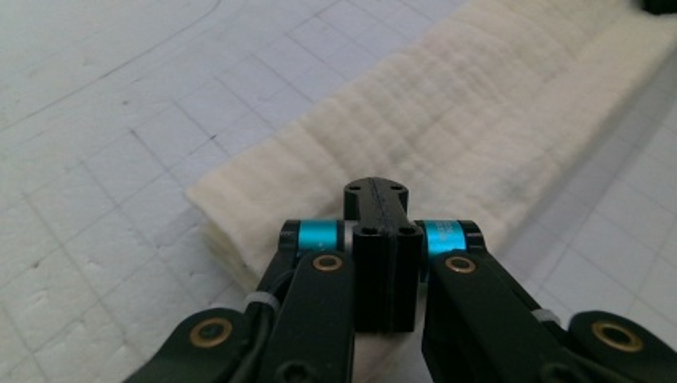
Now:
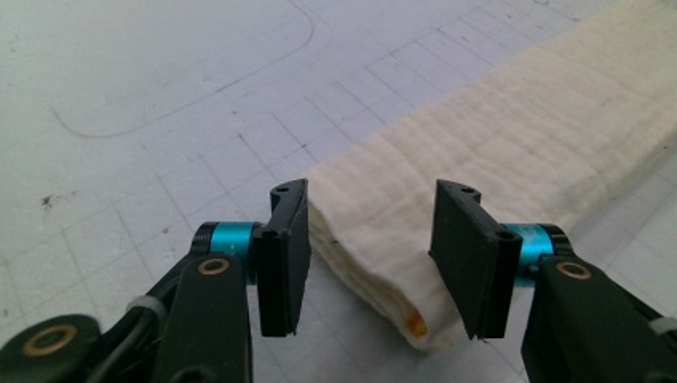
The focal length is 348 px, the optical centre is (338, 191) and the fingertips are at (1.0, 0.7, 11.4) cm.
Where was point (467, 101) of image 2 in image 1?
[404, 74]
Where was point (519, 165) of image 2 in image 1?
[459, 156]
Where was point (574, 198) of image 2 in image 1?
[519, 186]
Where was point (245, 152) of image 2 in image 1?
[139, 152]
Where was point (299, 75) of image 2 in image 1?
[206, 49]
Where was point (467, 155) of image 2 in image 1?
[403, 149]
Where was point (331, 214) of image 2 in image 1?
[240, 234]
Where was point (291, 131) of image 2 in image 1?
[197, 120]
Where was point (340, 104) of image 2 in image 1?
[257, 81]
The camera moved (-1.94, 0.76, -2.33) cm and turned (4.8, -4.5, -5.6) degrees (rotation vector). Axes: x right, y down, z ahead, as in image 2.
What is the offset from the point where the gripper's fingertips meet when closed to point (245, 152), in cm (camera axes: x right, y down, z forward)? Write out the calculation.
In image 1: (139, 152)
Lens distortion: small
Corrected for the turn = (139, 152) rotated by (-4.8, 4.5, 5.6) degrees = (178, 165)
Disparity in x = 178 - 245 = -67 px
Pixels from centre = 178 - 338 = -160 px
Depth = (focal length * move right - pixels from centre * move ahead) / disparity = (348 * (-1.94) - (-160) * (-2.33)) / (-67) = (-675.12 - 372.8) / (-67) = -1047.92 / (-67) = 15.6 cm
Right of the camera = (x - centre x) * depth / focal length = (245 - 338) * 15.6 / 348 = -4.2 cm
Down from the camera = (y - centre y) * depth / focal length = (152 - 191) * 15.6 / 348 = -1.7 cm
From the fingertips = (right, down, depth) - fingertips = (-4.2, -1.7, 15.6) - (1.0, 0.7, 11.4) = (-5.2, -2.4, 4.2) cm
If I closed now, would that point be between the fingertips? no
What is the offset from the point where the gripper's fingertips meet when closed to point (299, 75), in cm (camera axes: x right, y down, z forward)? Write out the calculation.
In image 1: (206, 49)
Lens distortion: small
Corrected for the turn = (206, 49) rotated by (-4.8, 4.5, 5.6) degrees = (252, 75)
Disparity in x = 252 - 299 = -47 px
Pixels from centre = 252 - 338 = -86 px
Depth = (focal length * move right - pixels from centre * move ahead) / disparity = (348 * (-1.94) - (-86) * (-2.33)) / (-47) = (-675.12 - 200.38) / (-47) = -875.5 / (-47) = 18.6 cm
Right of the camera = (x - centre x) * depth / focal length = (299 - 338) * 18.6 / 348 = -2.1 cm
Down from the camera = (y - centre y) * depth / focal length = (75 - 191) * 18.6 / 348 = -6.2 cm
From the fingertips = (right, down, depth) - fingertips = (-2.1, -6.2, 18.6) - (1.0, 0.7, 11.4) = (-3.1, -6.9, 7.2) cm
If I closed now, would that point be between the fingertips? no
